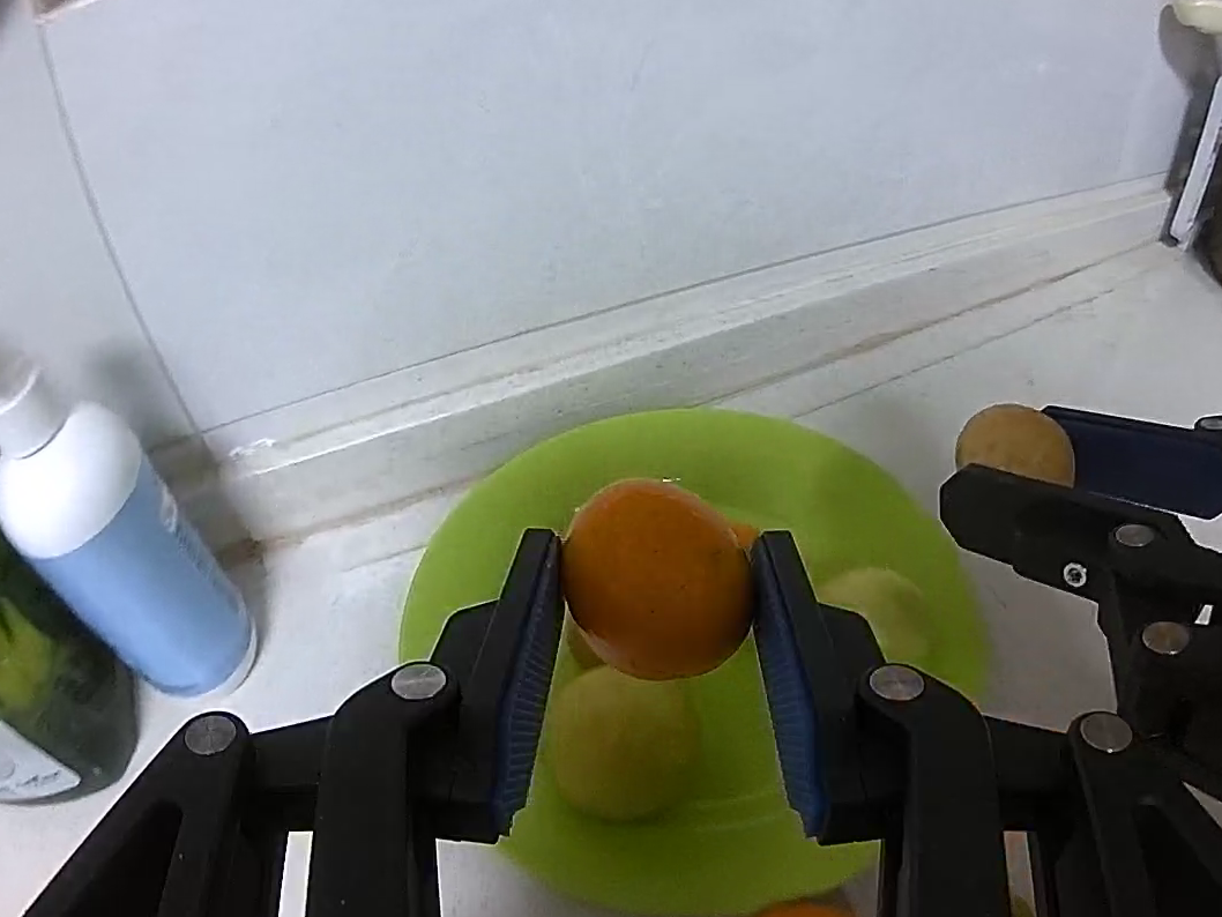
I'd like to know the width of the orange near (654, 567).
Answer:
about 3.0 cm
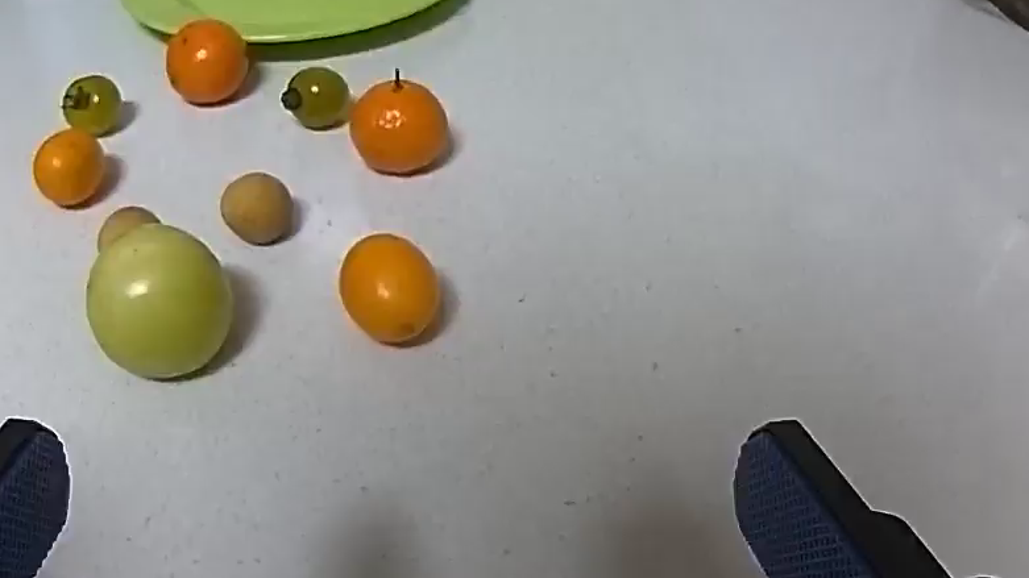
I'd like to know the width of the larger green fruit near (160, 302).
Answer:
about 4.9 cm
